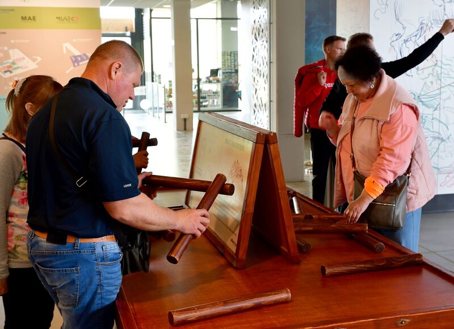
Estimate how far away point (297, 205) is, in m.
2.363
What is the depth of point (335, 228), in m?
2.029
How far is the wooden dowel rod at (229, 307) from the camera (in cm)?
138.9
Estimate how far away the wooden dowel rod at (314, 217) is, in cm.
218.0
